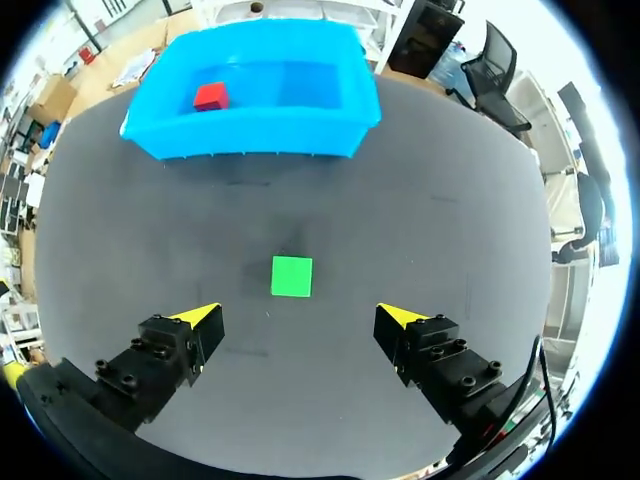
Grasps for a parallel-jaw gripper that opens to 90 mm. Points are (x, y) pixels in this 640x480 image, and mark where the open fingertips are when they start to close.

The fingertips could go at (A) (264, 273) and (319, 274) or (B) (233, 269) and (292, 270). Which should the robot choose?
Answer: A

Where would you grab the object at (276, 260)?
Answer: [[261, 274], [322, 276]]

